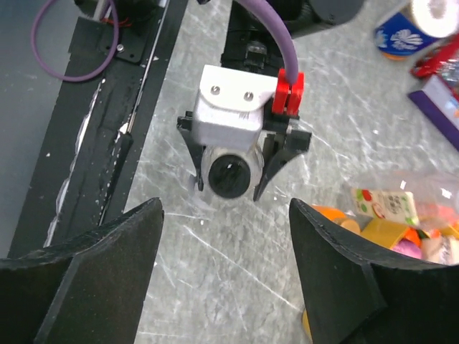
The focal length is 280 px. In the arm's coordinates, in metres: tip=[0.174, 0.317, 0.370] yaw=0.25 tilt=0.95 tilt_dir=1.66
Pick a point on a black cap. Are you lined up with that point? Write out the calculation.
Black cap: pixel (229, 172)
Spot straight below the gripper: (189, 192)
Offset right in the image ≈ 0.011 m
Offset up in the image ≈ 0.020 m
Image right, in the arm's axes = (cos(yaw), sin(yaw)) = (cos(0.25), sin(0.25)) = (0.969, 0.247)
Image up, in the arm's axes = (-sin(yaw), cos(yaw)) = (-0.247, 0.969)
Move = offset right * image right + offset up * image up = 0.011 * (0.969, 0.247) + 0.020 * (-0.247, 0.969) = (0.006, 0.022) m
Goal = tip + move = (0.174, 0.317) + (0.006, 0.022) = (0.180, 0.339) m
Length of the move = sqrt(0.006^2 + 0.022^2) = 0.023 m
Lined up (within 0.02 m)? 0.023 >= 0.02, so no
